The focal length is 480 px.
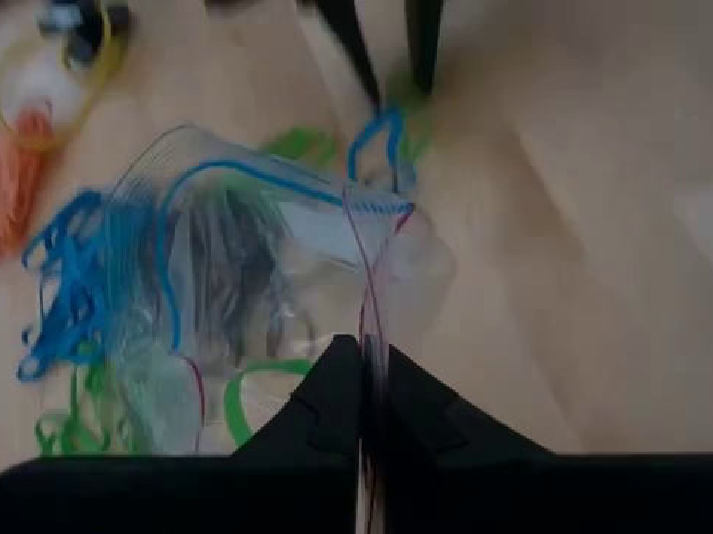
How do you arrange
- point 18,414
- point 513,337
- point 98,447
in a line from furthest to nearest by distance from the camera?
point 18,414 > point 98,447 > point 513,337

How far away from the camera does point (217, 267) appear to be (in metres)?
0.296

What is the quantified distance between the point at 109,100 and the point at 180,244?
0.171m

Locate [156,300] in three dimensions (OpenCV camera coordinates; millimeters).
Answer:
(-127, 21, 297)

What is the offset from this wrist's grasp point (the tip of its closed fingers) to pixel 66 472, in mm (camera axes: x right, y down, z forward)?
(-23, -5, -77)

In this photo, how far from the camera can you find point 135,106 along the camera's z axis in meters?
0.370

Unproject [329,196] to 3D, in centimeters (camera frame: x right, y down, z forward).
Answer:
(-1.7, -4.2, 29.0)

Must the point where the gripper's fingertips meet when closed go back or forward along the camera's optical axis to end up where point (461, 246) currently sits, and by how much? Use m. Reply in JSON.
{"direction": "forward", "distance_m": 0.152}

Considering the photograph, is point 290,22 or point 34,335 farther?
point 290,22

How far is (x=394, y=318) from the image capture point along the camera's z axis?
260 mm

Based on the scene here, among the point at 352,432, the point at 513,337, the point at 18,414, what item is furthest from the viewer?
the point at 18,414

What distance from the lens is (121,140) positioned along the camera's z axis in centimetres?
36.3

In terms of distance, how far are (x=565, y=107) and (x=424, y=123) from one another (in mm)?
76

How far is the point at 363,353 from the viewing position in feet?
0.310

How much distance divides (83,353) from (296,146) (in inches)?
7.55

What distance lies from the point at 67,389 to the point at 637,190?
14.04 inches

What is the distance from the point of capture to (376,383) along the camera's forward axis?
86 millimetres

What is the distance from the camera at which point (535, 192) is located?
26.0cm

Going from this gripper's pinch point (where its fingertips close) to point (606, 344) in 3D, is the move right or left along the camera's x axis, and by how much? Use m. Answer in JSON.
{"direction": "right", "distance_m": 0.113}

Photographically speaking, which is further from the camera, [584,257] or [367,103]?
[367,103]

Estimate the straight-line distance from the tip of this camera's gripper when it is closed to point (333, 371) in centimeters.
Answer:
2.7

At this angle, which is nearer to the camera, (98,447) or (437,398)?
(437,398)

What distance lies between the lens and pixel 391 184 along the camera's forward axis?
0.932 feet

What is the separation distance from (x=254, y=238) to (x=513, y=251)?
0.150 metres

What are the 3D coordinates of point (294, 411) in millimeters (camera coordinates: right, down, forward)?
(-9, 21, 68)

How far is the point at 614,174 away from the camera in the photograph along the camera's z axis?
251 millimetres

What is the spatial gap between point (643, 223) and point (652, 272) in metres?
0.025
